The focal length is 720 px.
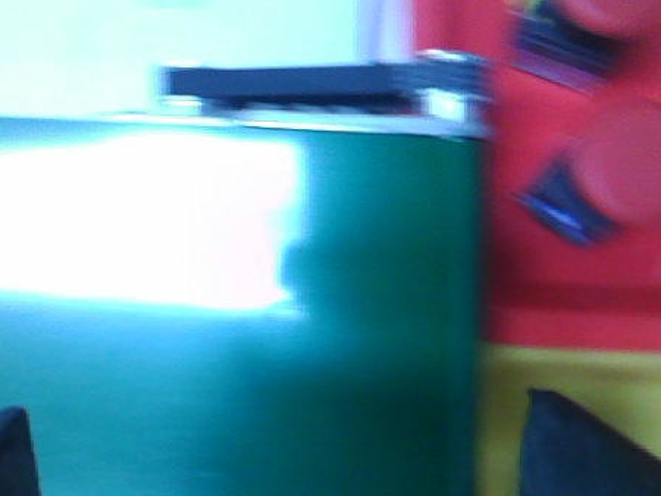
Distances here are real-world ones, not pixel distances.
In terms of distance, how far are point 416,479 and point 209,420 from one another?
70mm

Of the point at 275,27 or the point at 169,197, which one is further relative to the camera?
the point at 275,27

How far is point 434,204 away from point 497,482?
0.134 meters

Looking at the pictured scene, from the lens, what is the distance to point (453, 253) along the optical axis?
23.7 centimetres

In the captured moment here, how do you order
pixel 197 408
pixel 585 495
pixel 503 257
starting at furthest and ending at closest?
pixel 503 257 > pixel 197 408 > pixel 585 495

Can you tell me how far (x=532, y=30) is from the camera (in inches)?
10.75

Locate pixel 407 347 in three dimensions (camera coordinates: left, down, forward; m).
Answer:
(-0.025, 0.032, 0.237)

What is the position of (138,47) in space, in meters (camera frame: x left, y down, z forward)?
(0.084, -0.087, 0.312)

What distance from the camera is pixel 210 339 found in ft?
0.777

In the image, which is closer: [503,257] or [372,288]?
[372,288]

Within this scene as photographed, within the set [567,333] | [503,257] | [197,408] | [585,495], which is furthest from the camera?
[503,257]

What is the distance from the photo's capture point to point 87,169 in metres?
0.237

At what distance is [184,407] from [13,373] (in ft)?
0.194

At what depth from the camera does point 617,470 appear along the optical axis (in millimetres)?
90

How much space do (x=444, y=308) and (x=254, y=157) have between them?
0.079m

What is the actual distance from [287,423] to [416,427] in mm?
42

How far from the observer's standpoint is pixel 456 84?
23.9 centimetres

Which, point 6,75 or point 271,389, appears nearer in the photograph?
point 271,389

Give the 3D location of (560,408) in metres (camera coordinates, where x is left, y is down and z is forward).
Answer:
(-0.033, 0.023, 0.108)

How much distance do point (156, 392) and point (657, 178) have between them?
0.171 meters

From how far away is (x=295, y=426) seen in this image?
236mm

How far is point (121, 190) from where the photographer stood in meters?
0.237

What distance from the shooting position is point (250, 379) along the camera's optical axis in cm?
23.7
